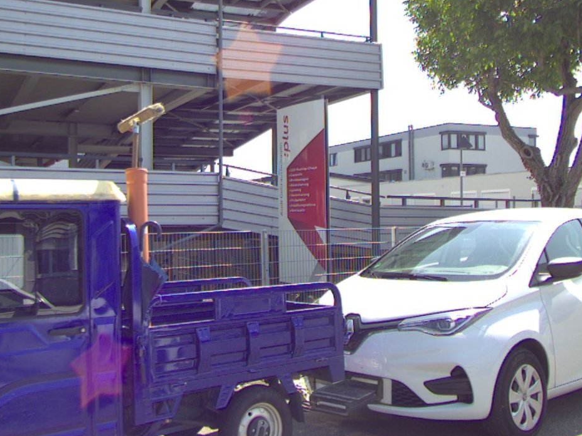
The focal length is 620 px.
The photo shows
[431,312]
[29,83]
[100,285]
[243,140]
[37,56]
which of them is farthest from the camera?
[243,140]

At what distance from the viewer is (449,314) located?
4354 mm

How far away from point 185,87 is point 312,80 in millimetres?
3099

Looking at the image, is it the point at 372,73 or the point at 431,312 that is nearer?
the point at 431,312

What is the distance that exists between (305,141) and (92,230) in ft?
20.8

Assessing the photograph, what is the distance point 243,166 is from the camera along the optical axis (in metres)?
13.7

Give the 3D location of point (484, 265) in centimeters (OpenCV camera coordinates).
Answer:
(184, 44, 637)

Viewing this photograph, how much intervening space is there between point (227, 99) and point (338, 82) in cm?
372

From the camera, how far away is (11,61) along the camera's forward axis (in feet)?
36.3

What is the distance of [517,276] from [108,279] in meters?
2.98

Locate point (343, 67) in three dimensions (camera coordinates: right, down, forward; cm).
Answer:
(119, -339, 1476)

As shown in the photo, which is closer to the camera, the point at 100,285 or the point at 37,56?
the point at 100,285

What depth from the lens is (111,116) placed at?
1834cm

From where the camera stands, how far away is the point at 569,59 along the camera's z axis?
1672 centimetres

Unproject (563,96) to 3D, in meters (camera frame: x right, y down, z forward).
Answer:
(7.04, -3.11, 17.37)

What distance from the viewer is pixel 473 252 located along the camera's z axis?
255 inches

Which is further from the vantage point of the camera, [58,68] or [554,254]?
[58,68]

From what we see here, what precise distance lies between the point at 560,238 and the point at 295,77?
30.5 ft

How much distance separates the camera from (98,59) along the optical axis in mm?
11784

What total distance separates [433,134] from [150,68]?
6223 centimetres

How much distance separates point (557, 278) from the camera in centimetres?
480

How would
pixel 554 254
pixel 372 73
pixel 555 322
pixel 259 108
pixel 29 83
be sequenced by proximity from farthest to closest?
pixel 259 108
pixel 372 73
pixel 29 83
pixel 554 254
pixel 555 322

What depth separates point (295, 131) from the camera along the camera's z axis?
30.4 ft
